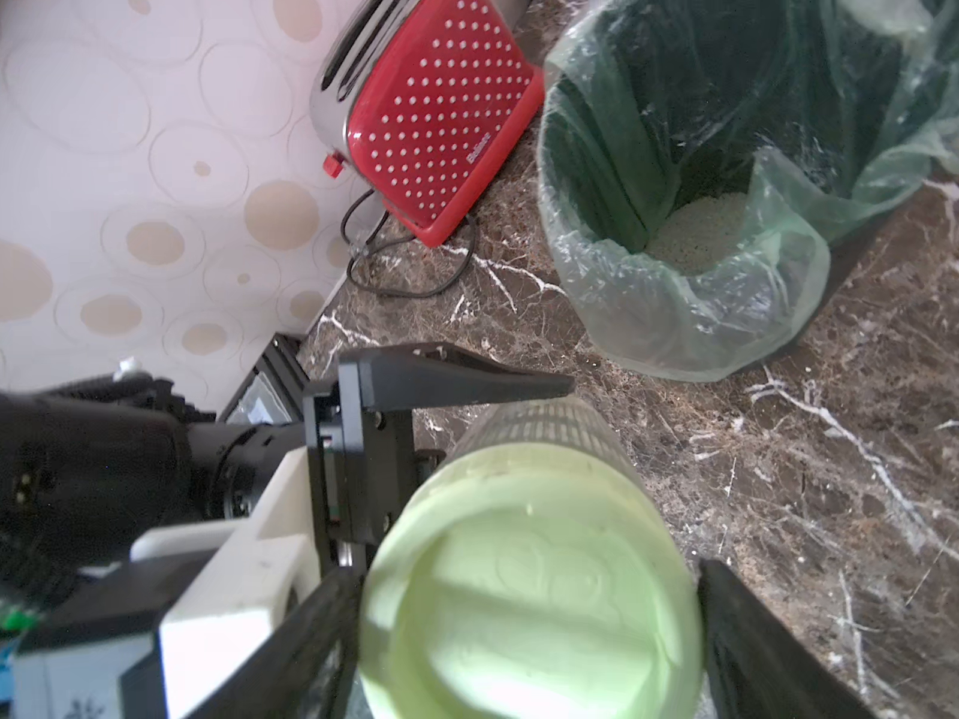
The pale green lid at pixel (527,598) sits 0.7 centimetres from the gripper's fingertips.
